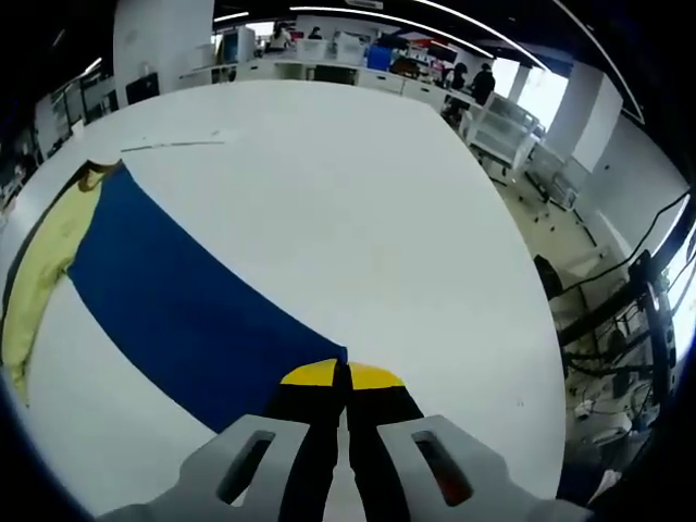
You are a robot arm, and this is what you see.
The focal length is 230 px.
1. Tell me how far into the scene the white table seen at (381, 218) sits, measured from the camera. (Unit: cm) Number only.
21.8
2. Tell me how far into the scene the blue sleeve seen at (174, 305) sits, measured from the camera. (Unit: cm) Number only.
12.9
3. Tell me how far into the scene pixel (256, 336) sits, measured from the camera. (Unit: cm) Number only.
12.9
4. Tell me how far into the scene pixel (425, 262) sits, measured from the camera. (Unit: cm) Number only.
19.2
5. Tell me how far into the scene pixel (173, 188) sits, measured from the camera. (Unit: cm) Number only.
21.0
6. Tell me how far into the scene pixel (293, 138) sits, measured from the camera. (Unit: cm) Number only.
30.6
